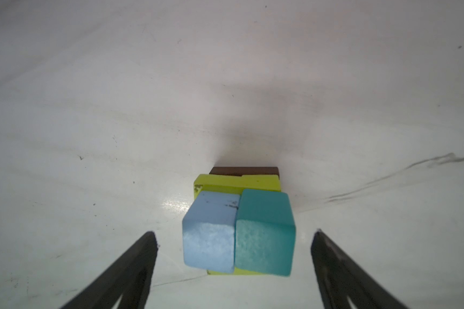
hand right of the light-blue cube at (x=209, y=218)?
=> yes
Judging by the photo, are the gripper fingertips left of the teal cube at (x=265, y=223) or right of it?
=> left
